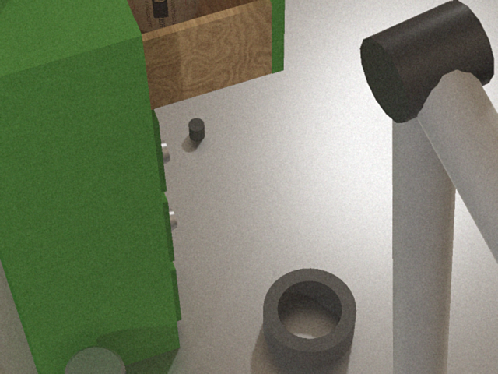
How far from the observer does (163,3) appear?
130.8 centimetres

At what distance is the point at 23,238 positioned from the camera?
135.8cm

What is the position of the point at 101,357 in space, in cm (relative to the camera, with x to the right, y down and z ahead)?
(-16.2, 18.6, 153.5)

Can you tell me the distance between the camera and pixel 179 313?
5.441 feet

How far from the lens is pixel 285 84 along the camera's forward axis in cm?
188.0

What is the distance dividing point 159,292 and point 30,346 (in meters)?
0.158

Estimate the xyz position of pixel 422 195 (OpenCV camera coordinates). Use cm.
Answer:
(14.7, 0.8, 118.9)

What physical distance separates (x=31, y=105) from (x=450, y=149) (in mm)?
363

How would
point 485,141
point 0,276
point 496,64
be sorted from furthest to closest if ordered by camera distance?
point 496,64 > point 0,276 > point 485,141

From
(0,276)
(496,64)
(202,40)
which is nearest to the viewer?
(202,40)

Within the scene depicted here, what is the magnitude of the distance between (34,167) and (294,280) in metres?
0.487

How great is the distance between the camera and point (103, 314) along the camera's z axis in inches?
60.67

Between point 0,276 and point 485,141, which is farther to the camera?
point 0,276

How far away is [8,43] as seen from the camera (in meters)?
1.166

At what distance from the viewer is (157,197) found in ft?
4.539

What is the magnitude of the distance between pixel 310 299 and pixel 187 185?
0.225 meters

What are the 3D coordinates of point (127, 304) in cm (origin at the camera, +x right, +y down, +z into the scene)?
(-13.4, 12.9, 154.1)

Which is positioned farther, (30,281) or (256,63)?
(30,281)

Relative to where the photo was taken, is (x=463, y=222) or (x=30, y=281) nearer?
(x=30, y=281)

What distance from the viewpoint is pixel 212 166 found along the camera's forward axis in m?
1.812

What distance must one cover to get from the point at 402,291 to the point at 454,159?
0.271 m

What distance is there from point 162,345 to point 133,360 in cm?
3.9

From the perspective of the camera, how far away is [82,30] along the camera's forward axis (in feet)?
3.847
